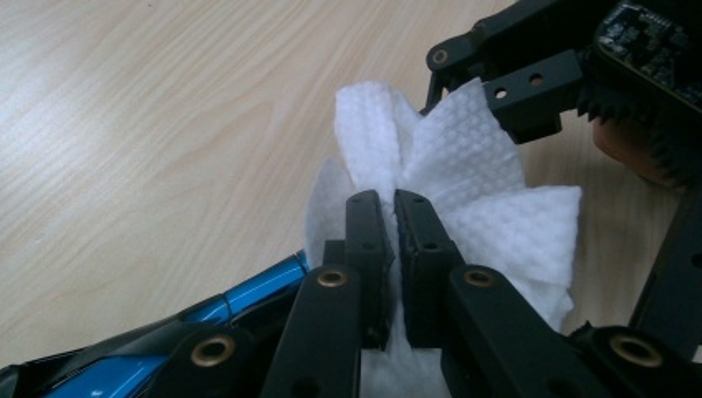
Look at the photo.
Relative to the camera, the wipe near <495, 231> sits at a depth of 9 cm.
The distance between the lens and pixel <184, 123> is 18 cm.
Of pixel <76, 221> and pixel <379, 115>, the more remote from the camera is pixel <76, 221>.
